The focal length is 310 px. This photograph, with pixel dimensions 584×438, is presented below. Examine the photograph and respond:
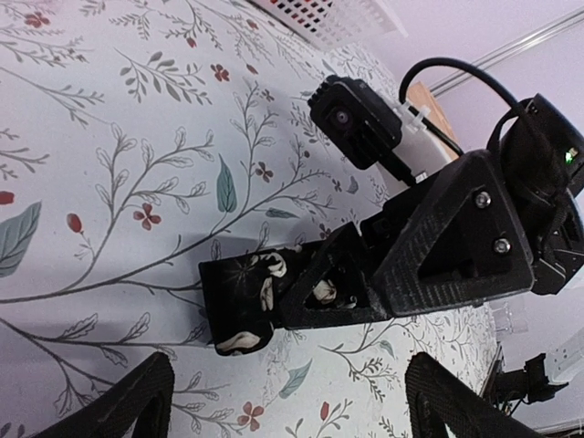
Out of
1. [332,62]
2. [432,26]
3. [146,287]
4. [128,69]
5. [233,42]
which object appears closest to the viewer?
[146,287]

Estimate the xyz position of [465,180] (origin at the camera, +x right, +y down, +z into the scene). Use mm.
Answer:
(70, -14, 109)

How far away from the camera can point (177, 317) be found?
0.395ft

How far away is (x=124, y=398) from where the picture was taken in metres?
0.063

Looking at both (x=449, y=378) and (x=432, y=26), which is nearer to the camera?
(x=449, y=378)

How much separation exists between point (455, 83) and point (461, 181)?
0.881m

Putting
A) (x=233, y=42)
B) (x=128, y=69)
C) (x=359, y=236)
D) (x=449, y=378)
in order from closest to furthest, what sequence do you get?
(x=449, y=378) → (x=128, y=69) → (x=359, y=236) → (x=233, y=42)

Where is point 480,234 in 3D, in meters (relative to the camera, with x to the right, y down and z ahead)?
(0.080, 0.008, 0.114)

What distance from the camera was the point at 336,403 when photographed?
16.5 cm

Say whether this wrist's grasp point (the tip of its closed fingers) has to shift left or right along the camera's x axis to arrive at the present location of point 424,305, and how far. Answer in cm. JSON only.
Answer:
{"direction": "right", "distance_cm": 4.3}

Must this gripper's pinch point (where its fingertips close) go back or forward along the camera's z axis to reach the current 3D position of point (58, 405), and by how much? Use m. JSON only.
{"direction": "back", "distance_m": 0.022}

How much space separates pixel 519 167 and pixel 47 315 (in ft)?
0.841

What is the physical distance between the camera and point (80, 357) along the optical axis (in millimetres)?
85

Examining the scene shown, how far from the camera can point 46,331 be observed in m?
0.080

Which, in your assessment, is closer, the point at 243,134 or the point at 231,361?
the point at 231,361

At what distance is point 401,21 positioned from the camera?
0.565 metres

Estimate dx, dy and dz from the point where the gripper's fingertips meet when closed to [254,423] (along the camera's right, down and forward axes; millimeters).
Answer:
(-17, 47, 30)

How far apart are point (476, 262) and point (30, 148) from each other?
0.632 ft

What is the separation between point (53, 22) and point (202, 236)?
14.7 cm

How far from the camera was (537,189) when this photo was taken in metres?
0.161

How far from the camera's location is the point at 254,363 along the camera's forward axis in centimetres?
13.8

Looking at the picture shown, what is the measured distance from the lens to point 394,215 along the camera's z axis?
17.0 cm

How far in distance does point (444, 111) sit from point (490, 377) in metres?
0.727

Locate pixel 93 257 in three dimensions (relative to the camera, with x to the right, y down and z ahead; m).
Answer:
(-0.075, 0.017, 0.103)

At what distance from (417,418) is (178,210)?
0.130 metres

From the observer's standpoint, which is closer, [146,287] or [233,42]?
[146,287]

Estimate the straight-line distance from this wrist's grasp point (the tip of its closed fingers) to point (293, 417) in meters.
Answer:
0.072
